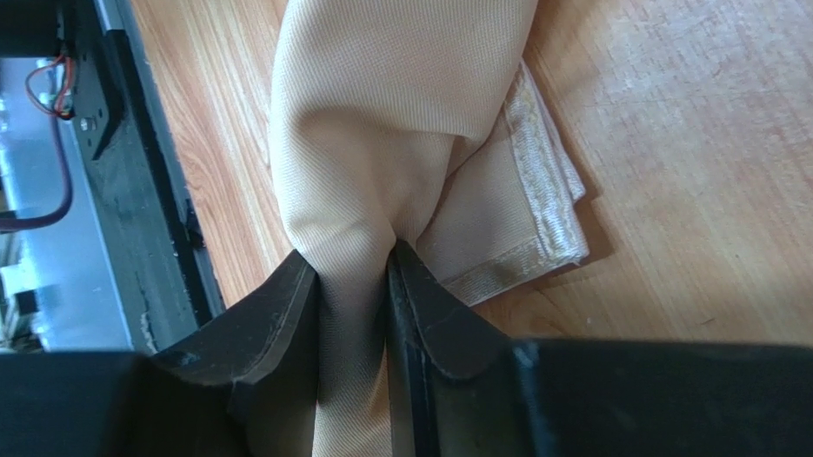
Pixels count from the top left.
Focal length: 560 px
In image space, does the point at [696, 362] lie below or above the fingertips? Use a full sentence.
In the image, the point at [696, 362] is below the fingertips.
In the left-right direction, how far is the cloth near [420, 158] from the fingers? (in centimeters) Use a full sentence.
Measured sideways from the fingers, the position of the cloth is 1.6 centimetres to the right.
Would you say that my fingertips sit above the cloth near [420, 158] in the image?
No.
